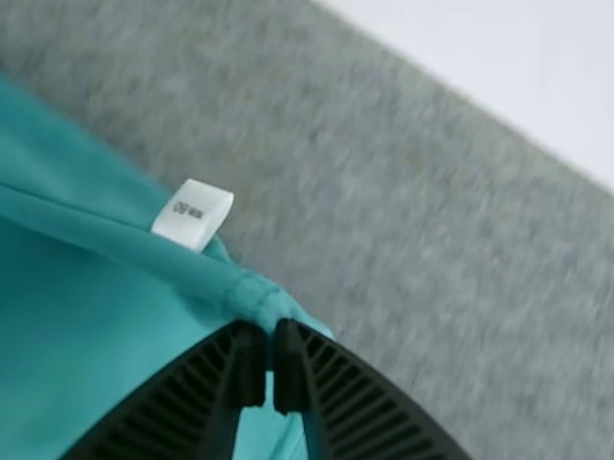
Prompt: How far does the point at <397, 121> lie from the point of view of this shot? (Unit: centimeters) Say it as you would aloud.
Response: thirty-three centimetres

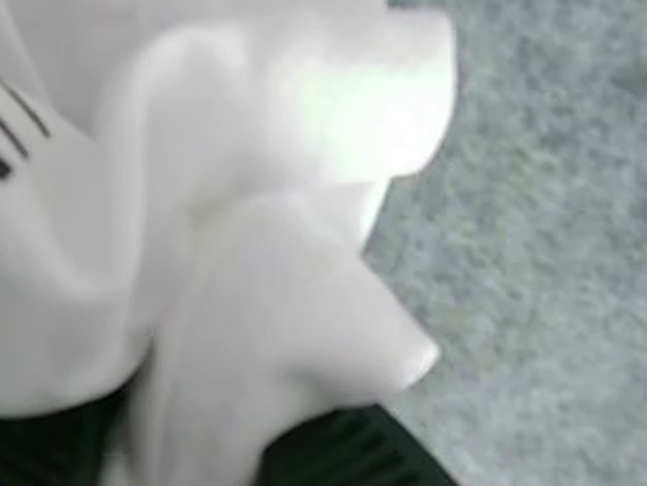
Prompt: How far does the point at <422, 308> lie from the point of view of this shot? (Unit: centimeters) Say it as you would aloud.
Response: thirteen centimetres

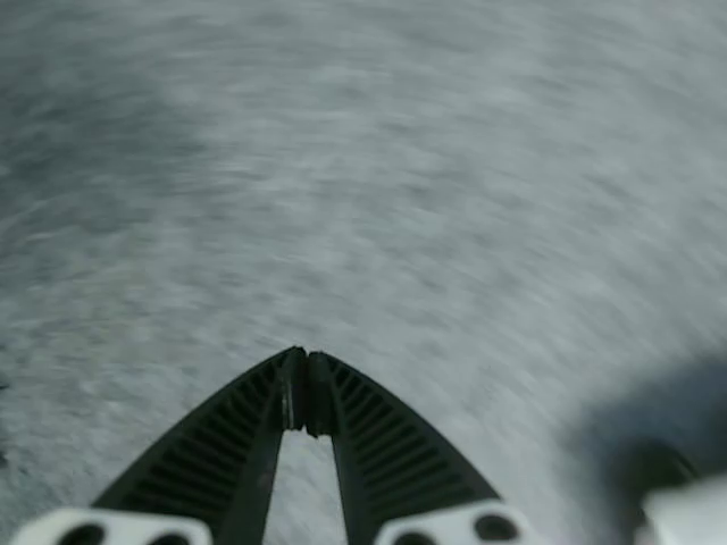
Prompt: How far does the point at <552, 436> lie from the point of view of this shot? (Unit: centimeters) Say it as you would aloud.
Response: twenty-three centimetres

